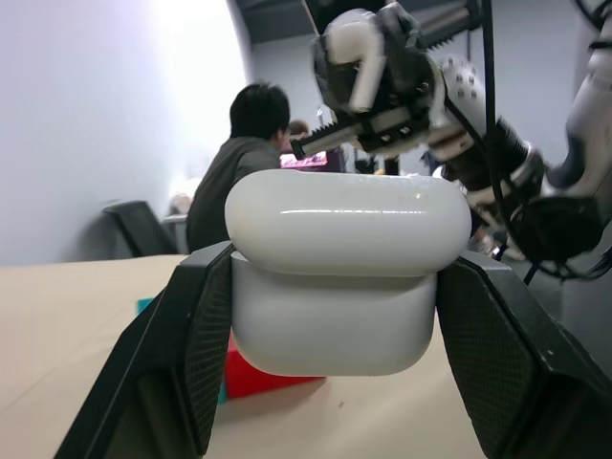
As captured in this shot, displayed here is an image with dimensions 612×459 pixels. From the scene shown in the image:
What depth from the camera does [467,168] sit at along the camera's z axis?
13.17 inches

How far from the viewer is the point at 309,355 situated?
8.7 centimetres

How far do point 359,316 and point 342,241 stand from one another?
2.0 cm

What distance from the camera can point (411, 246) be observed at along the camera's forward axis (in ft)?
0.254

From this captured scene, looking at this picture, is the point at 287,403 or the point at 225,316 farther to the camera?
the point at 287,403

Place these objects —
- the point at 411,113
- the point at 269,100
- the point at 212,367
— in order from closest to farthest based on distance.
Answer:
the point at 212,367, the point at 411,113, the point at 269,100

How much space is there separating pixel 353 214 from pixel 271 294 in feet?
0.086

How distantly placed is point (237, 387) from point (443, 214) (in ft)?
0.786

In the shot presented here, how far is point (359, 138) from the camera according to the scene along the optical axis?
23.1 cm

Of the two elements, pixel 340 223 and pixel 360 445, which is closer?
pixel 340 223

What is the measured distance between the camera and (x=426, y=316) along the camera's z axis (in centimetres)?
8.8

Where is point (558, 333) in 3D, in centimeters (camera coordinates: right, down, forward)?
(4.2, 1.7, 6.0)

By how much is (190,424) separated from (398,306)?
0.049 m

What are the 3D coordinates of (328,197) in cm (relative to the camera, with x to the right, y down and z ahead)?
(0.5, -0.7, 7.9)

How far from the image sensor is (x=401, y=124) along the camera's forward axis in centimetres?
22.3

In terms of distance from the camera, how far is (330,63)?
19.3cm

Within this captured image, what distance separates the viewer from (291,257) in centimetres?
7.8

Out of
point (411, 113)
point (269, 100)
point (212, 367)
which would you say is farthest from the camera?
point (269, 100)

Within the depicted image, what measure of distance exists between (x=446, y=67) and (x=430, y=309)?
0.810ft

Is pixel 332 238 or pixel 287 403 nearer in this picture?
pixel 332 238

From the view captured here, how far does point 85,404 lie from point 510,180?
0.358 m

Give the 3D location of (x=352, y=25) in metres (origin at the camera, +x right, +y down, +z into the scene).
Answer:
(0.024, -0.100, 0.182)

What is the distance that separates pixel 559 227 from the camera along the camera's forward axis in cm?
34.0
